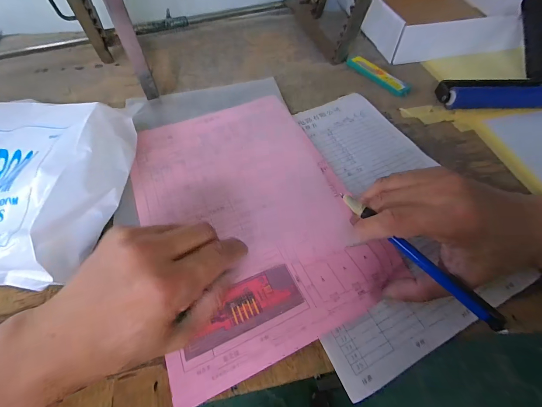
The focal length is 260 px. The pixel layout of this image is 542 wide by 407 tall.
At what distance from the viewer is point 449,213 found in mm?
166

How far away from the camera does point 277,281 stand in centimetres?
22.1

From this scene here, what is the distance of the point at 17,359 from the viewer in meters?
0.141

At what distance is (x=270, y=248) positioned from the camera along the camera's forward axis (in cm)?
23.6

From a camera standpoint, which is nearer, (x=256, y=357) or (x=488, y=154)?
(x=256, y=357)

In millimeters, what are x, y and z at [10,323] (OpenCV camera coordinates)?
(-155, 71, 153)

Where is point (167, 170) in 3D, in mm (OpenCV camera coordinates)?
(-120, -38, 296)

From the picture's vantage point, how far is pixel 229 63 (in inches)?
16.78

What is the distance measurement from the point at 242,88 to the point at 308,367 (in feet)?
1.161

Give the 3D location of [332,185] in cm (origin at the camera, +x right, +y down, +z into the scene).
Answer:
(6.7, -1.9, 28.1)

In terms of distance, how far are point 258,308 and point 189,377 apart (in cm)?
6.6

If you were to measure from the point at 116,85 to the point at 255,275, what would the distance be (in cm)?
36.3

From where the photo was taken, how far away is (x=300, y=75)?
0.408m

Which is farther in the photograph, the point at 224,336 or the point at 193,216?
the point at 193,216

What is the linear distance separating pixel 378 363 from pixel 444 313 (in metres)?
0.068

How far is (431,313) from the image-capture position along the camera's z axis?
20.6cm

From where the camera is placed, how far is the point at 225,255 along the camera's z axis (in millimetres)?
179

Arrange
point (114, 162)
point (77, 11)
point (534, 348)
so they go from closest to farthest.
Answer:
point (114, 162)
point (534, 348)
point (77, 11)

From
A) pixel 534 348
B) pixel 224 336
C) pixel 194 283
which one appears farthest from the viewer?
pixel 534 348

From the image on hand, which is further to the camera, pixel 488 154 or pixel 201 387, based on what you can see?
pixel 488 154

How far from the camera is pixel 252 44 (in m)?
0.455

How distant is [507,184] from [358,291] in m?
0.211

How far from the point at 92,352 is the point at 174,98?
33.0 cm
